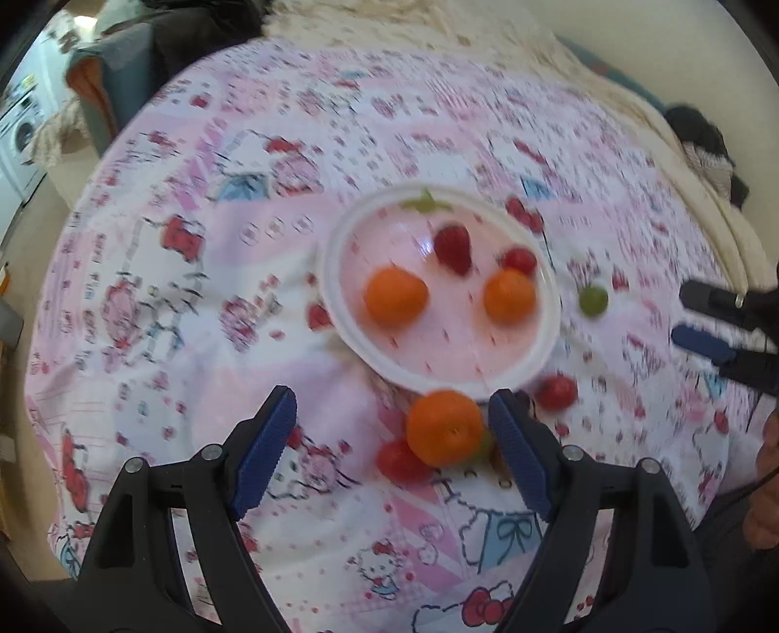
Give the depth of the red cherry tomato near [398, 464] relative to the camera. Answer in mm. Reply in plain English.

Measured from the camera, the red cherry tomato near [398, 464] is 154 mm away.

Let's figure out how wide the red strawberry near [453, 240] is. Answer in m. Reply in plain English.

Measured across, the red strawberry near [453, 240] comes to 0.031 m.

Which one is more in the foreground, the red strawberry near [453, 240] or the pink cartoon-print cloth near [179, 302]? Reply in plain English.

Of the pink cartoon-print cloth near [179, 302] and the red strawberry near [453, 240], the one nearer the lens is the pink cartoon-print cloth.

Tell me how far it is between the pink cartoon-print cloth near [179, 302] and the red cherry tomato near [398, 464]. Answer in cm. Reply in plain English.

Measured point to point, the pink cartoon-print cloth near [179, 302] and the red cherry tomato near [398, 464] are 19.0 cm apart.

